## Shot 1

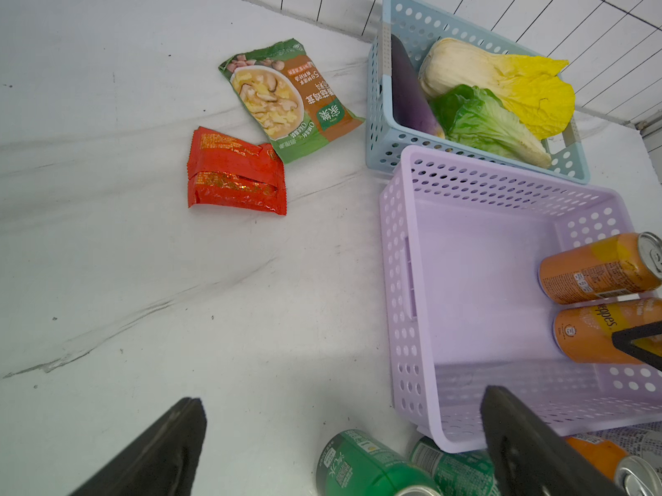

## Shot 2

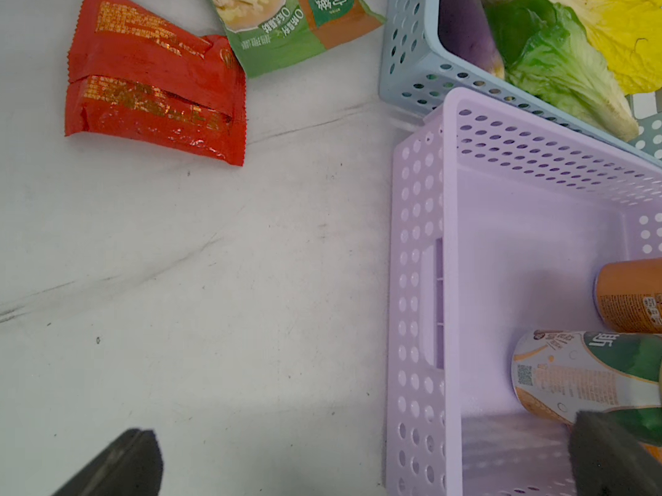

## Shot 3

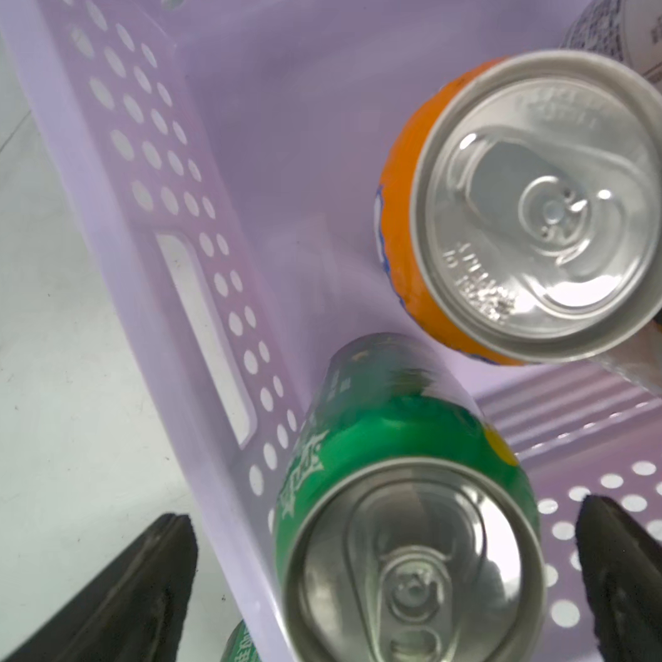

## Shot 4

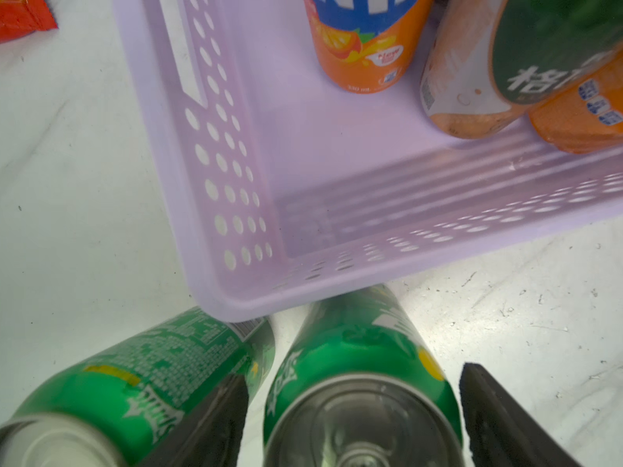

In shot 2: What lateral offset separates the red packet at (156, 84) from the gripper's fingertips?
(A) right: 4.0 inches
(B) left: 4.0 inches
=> (B) left: 4.0 inches
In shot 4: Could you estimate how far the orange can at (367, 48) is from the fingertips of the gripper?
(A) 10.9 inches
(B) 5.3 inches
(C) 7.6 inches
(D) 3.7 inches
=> (B) 5.3 inches
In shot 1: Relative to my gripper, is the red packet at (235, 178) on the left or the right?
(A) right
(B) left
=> (B) left
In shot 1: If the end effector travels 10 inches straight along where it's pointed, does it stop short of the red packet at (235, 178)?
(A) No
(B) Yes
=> (A) No
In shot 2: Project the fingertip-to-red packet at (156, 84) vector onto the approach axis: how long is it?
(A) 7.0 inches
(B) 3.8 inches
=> (A) 7.0 inches
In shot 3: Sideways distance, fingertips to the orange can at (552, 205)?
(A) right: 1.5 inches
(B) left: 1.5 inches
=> (A) right: 1.5 inches
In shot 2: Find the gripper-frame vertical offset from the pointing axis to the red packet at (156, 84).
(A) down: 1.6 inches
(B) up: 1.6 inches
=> (B) up: 1.6 inches
